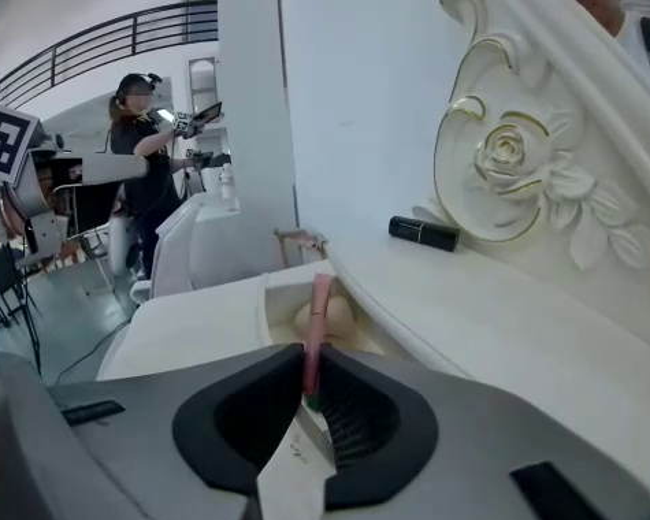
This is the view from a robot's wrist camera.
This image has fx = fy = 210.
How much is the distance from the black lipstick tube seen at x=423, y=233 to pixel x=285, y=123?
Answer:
Looks like 0.764 m.
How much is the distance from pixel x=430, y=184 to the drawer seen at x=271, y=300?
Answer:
Looks like 0.248 m.
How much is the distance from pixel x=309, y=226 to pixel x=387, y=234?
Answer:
Looks like 0.568 m.
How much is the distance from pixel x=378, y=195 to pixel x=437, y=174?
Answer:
Looks like 0.176 m.
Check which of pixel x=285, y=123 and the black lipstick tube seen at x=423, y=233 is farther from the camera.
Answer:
My answer is pixel x=285, y=123.
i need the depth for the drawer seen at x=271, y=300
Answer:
Roughly 0.196 m from the viewpoint.
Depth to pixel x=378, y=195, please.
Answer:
Maybe 0.366 m.
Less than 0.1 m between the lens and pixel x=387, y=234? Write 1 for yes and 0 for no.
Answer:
0
